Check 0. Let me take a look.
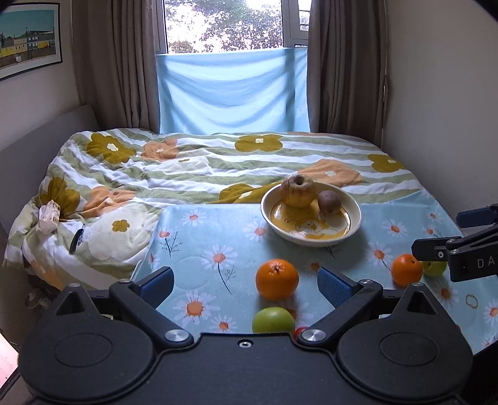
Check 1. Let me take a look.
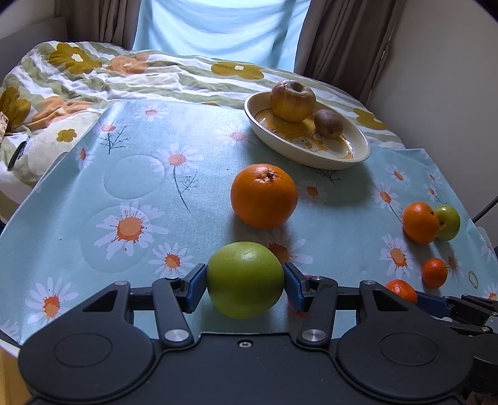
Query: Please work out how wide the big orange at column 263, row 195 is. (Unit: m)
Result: 0.058
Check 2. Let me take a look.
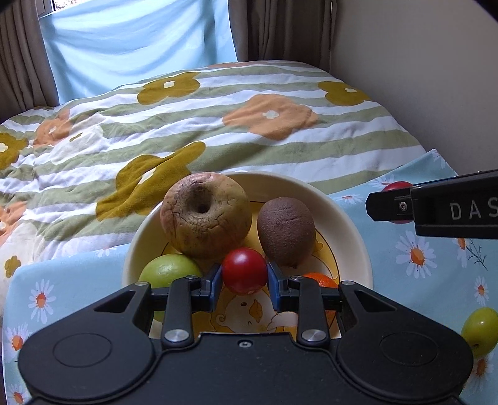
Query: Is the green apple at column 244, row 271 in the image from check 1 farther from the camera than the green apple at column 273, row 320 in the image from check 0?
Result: no
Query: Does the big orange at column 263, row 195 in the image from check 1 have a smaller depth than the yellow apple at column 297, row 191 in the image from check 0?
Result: yes
